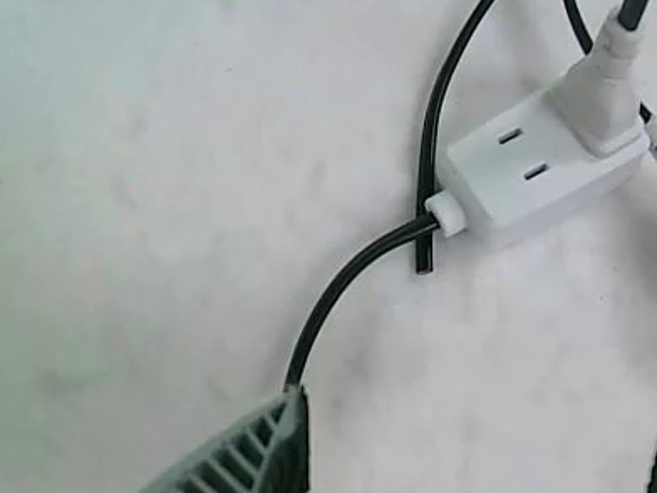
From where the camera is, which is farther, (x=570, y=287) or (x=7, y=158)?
(x=7, y=158)

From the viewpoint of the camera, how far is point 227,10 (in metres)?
0.24

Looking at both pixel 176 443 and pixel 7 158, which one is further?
pixel 7 158

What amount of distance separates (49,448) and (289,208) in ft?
0.29

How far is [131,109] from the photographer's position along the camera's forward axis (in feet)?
0.74

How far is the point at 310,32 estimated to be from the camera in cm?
23.0

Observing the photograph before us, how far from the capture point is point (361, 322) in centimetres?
19.8

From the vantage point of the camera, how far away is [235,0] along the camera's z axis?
237 mm

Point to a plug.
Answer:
(604,77)

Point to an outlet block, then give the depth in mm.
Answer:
(528,166), 186 mm

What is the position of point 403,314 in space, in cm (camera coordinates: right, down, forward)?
(2.0, 1.8, 19.7)

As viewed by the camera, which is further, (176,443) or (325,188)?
(325,188)

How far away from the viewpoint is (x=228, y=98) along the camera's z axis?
22.5 centimetres

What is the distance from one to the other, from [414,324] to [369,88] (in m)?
0.07

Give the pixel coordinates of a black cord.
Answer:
(351,269)

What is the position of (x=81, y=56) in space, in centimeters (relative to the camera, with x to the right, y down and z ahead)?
(-7.5, -5.7, 23.5)

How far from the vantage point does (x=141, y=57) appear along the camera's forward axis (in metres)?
0.23

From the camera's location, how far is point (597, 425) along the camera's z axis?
0.600 feet

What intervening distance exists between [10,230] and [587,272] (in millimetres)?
158

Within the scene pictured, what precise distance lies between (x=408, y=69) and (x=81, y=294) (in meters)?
0.11
